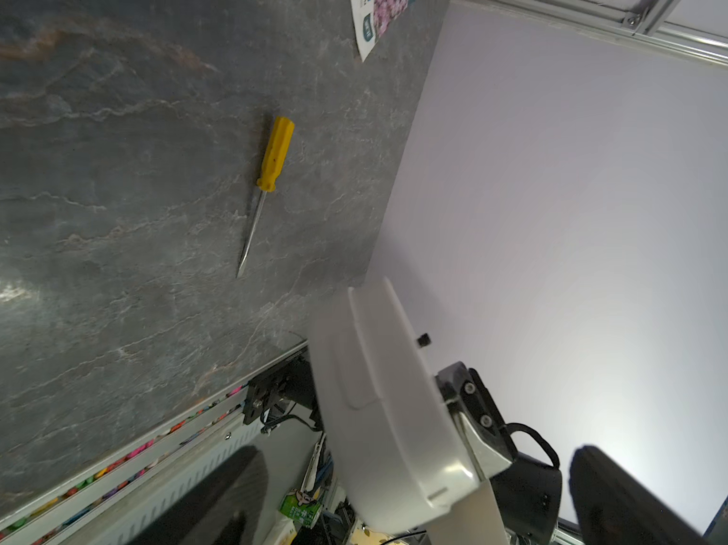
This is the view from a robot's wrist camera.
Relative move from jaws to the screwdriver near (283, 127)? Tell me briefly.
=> Roughly 12.3 centimeters to the left, 7.3 centimeters up and 27.3 centimeters forward.
